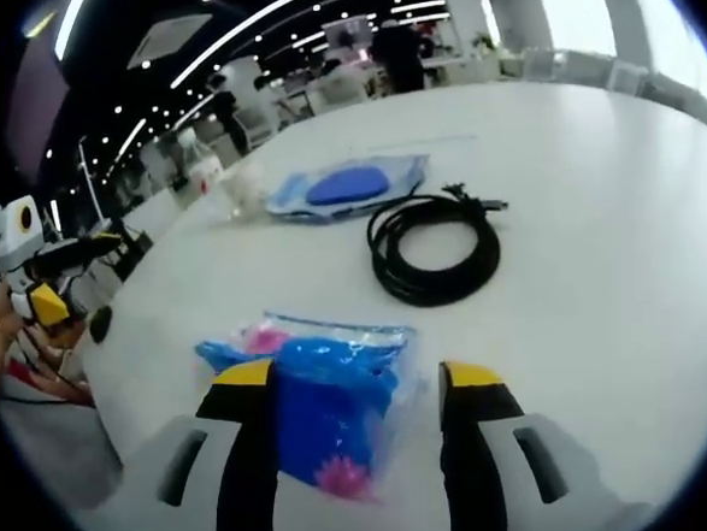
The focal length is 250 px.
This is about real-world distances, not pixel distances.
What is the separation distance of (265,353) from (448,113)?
557 mm

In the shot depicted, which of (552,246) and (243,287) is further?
(243,287)

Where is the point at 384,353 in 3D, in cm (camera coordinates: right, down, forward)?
(1.8, 5.2, 14.3)

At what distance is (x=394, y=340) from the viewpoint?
0.152 meters

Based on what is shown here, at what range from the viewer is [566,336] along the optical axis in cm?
10.8

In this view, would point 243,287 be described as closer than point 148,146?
Yes

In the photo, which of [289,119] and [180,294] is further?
[289,119]

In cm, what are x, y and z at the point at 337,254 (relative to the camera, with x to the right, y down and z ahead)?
(-1.4, -1.0, 23.4)

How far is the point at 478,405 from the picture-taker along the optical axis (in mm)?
70

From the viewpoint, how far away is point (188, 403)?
16.0cm

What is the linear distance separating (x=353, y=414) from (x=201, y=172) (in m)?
0.403

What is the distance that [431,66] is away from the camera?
209.6cm

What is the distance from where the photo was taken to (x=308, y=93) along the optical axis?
2927 millimetres

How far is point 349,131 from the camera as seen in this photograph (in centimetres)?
55.9

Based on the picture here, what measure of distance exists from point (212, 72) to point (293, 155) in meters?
5.206

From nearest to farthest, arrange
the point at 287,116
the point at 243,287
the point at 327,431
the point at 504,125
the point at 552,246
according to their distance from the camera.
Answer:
1. the point at 327,431
2. the point at 552,246
3. the point at 243,287
4. the point at 504,125
5. the point at 287,116

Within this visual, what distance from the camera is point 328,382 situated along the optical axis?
4.23 inches

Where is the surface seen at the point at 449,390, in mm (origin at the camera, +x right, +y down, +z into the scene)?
(35, 47, 82)

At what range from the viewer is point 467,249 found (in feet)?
0.603

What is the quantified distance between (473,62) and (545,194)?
9.642 ft

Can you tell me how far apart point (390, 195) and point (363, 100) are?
2.374 metres

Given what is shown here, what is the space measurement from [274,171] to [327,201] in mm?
298

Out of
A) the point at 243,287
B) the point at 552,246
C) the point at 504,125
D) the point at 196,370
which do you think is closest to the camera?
the point at 552,246
